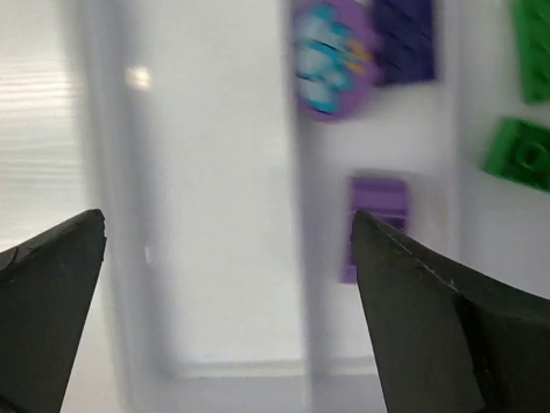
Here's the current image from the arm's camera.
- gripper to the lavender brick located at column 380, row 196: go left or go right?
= right
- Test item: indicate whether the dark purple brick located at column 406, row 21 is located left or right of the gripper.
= right
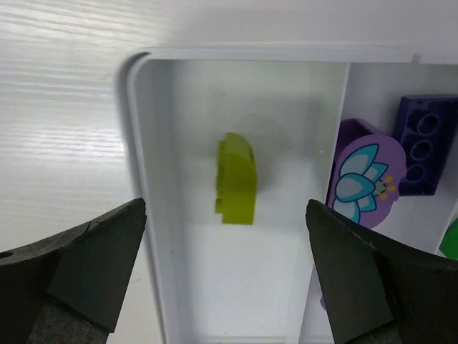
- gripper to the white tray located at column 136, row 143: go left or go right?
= left
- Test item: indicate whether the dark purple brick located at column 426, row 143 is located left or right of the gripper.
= right
